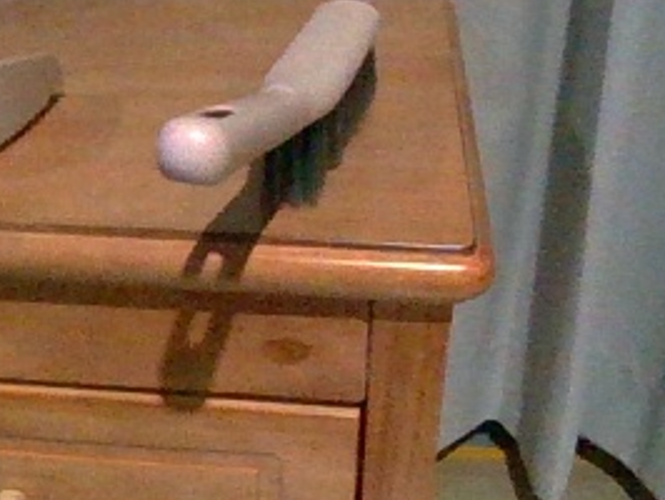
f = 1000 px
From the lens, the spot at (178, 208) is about 46.3 centimetres away.
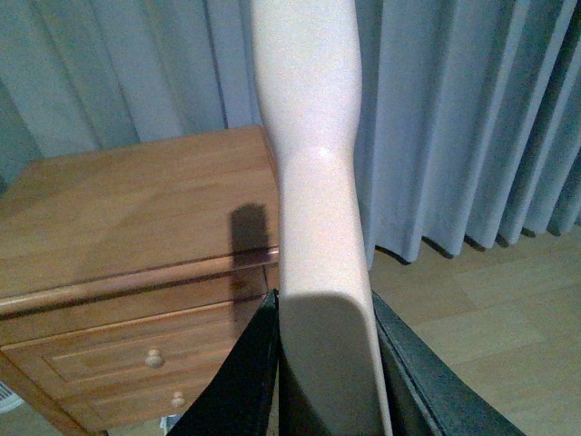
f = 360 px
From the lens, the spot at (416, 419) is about 6.5 centimetres away.
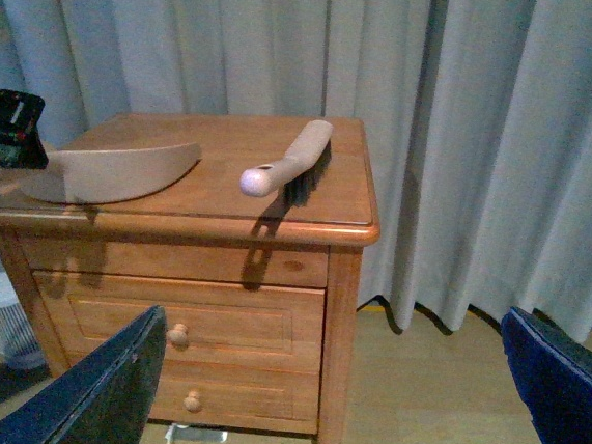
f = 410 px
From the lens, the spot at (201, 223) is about 44.4 centimetres away.
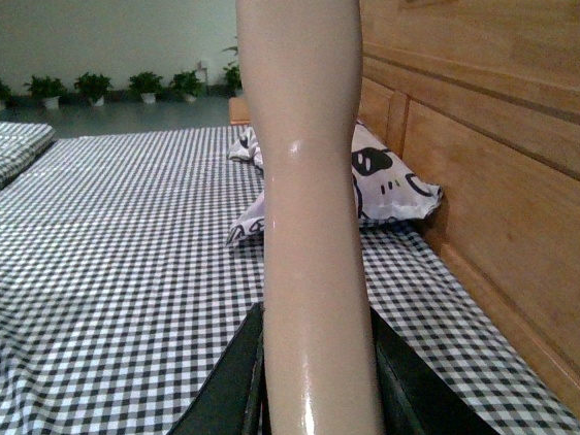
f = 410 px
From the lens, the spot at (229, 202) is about 95.6 centimetres away.
